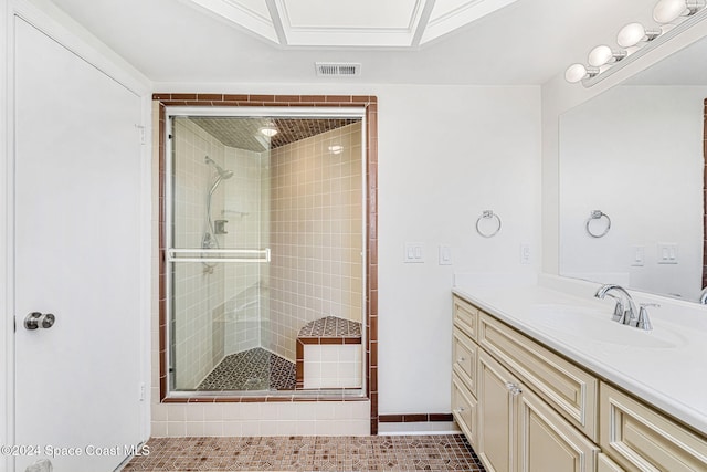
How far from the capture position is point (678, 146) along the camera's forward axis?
1.32 metres

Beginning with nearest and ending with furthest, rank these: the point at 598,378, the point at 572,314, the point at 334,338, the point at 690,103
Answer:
1. the point at 598,378
2. the point at 690,103
3. the point at 572,314
4. the point at 334,338

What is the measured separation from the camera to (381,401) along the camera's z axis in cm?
210

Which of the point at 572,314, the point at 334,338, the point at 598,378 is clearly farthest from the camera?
the point at 334,338

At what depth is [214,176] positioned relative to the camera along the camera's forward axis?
7.70 feet

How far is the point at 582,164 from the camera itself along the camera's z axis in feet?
5.94

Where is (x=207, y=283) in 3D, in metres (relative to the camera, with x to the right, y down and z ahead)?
(-1.01, 0.33, 2.31)

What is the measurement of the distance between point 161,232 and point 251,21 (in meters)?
1.30

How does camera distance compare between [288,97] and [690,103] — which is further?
[288,97]

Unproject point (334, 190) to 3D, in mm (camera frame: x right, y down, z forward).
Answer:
(-160, -376, 2787)

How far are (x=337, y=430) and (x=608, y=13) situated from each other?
8.22ft

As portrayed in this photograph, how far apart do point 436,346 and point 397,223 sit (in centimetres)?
81

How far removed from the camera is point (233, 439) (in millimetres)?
2021

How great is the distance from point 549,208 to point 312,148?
1.78m

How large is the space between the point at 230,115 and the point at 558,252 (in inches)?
85.7

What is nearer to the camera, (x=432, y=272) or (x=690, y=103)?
(x=690, y=103)

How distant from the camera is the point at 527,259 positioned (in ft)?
6.99

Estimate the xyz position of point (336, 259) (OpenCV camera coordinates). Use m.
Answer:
(-0.14, 0.19, 2.77)

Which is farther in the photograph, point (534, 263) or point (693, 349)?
point (534, 263)

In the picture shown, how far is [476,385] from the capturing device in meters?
1.71

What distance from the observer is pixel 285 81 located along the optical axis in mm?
2043

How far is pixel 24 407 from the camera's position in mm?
1228

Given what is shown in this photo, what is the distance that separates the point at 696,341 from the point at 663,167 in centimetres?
70
